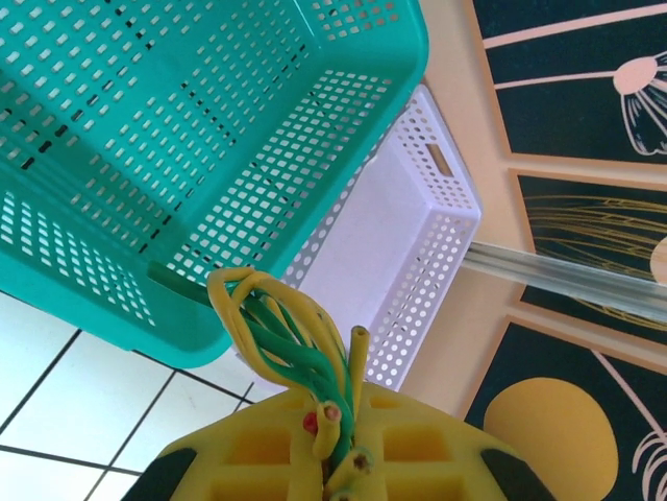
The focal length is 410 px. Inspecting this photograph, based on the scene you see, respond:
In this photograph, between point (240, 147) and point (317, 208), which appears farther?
point (240, 147)

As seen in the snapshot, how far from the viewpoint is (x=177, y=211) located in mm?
352

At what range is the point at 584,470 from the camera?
56.3cm

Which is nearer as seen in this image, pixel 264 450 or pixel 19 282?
pixel 264 450

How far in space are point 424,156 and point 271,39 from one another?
23.9cm

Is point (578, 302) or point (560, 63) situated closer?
point (560, 63)

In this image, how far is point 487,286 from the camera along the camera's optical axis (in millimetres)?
773

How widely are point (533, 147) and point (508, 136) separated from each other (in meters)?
0.034

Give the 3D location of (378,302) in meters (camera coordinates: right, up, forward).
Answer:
(0.069, -0.072, 0.600)

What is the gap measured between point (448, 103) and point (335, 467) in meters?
0.535

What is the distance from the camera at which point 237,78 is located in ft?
1.185

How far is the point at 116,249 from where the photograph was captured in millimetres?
322

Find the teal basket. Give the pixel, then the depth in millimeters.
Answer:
[208,125], 353 millimeters

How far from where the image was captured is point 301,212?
32.7 centimetres

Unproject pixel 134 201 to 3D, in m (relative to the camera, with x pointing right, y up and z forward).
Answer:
(-0.156, 0.040, 0.325)

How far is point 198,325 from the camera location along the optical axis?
29.9 cm

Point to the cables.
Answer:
(273, 333)

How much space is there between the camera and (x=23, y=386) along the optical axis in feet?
0.992

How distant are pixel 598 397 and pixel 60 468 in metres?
0.670
